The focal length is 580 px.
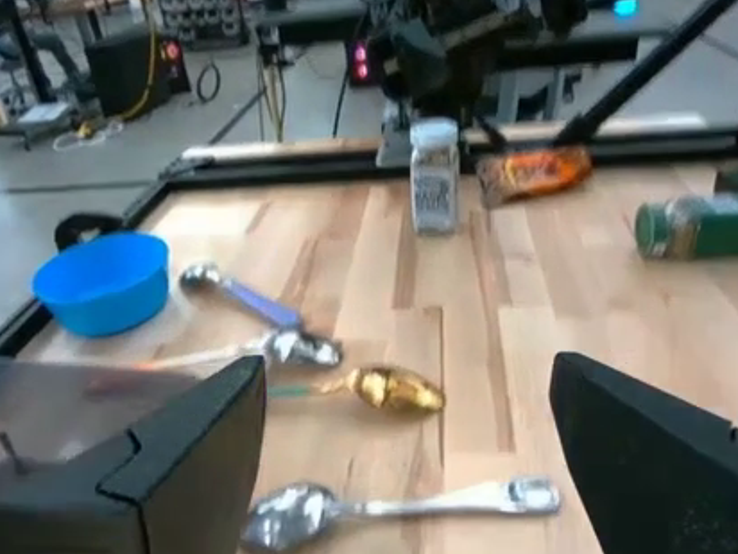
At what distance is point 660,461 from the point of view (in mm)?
76

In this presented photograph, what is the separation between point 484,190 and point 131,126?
428.7 centimetres

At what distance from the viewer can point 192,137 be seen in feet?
12.887

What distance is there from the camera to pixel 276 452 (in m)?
0.367

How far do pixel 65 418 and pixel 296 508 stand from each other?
159 mm

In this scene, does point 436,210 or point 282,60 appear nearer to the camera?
point 436,210

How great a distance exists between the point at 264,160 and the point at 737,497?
788 millimetres

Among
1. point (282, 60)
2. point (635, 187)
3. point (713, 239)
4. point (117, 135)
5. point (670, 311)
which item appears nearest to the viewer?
point (670, 311)

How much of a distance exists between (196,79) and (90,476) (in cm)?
558.1

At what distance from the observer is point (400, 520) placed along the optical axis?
31.5 cm

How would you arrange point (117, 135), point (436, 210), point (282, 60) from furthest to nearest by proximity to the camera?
point (117, 135)
point (282, 60)
point (436, 210)

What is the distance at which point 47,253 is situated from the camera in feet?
8.776

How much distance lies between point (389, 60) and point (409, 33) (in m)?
0.030

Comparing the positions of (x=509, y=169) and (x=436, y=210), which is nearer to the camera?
(x=436, y=210)

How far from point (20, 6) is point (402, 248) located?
15.554ft

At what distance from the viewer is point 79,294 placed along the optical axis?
0.536 metres

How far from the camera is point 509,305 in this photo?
479 mm

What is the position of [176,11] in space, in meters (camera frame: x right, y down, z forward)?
(-1.757, -2.420, 5.231)

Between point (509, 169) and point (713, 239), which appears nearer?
point (713, 239)

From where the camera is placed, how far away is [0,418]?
367 millimetres

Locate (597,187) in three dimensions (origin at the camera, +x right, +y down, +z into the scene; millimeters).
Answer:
(254, -100, 649)

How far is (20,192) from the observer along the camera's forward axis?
3.402 metres

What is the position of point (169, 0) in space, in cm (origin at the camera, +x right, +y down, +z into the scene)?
(-179.8, -248.5, 515.7)
